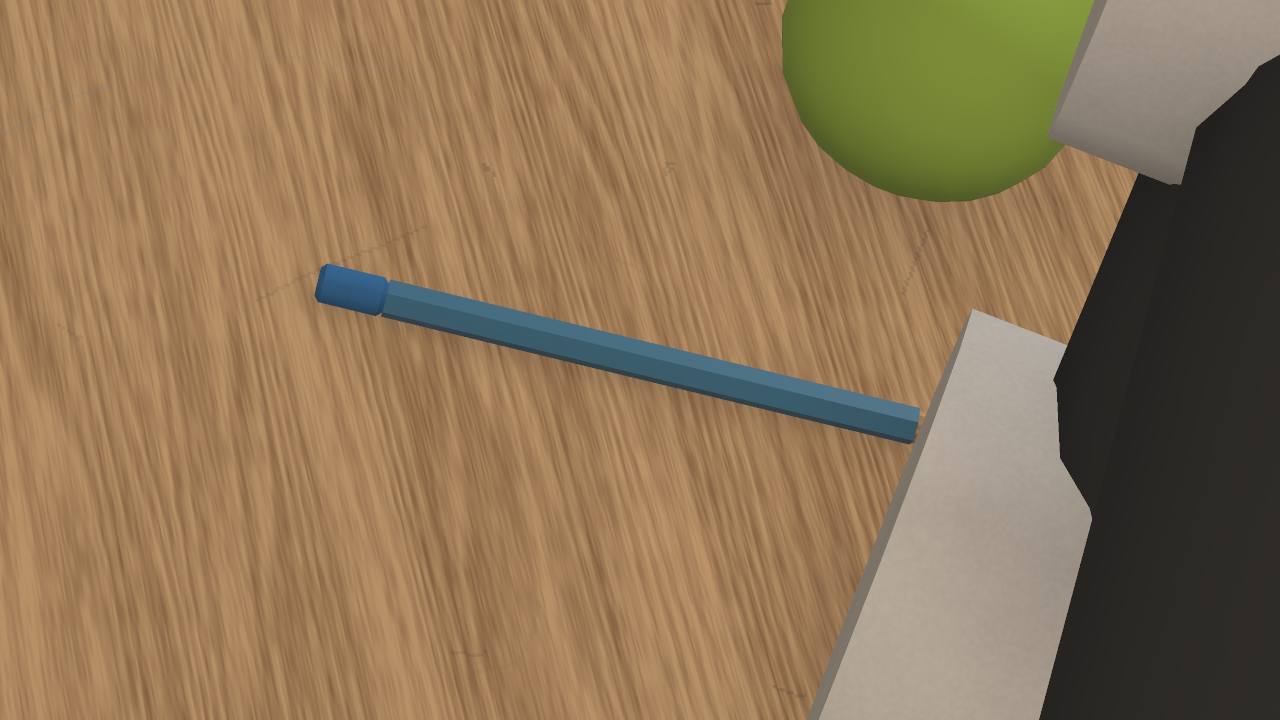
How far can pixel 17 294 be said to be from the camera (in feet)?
2.853

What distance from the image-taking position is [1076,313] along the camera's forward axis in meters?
0.931

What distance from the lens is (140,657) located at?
32.23 inches

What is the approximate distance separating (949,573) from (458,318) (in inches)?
12.60

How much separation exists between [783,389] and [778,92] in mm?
91

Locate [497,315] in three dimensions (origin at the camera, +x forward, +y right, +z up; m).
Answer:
(0.884, -0.028, 0.009)

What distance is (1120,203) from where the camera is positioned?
95.6cm

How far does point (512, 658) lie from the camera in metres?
0.838

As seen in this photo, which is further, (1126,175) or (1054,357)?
(1126,175)

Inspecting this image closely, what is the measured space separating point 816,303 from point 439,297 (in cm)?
8.1

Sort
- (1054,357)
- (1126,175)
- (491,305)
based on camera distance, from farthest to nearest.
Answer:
1. (1126,175)
2. (491,305)
3. (1054,357)

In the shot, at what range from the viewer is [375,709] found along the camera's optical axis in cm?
82.3

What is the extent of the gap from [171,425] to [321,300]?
0.044 metres

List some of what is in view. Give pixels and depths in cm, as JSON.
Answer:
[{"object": "pencil", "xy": [617, 354], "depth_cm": 88.5}]

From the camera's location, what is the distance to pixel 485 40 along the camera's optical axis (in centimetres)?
94.5

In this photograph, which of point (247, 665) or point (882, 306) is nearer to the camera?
point (247, 665)

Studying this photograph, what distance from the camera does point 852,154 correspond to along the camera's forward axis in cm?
91.8

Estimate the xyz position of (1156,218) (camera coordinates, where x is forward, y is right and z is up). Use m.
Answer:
(0.568, 0.064, 0.018)
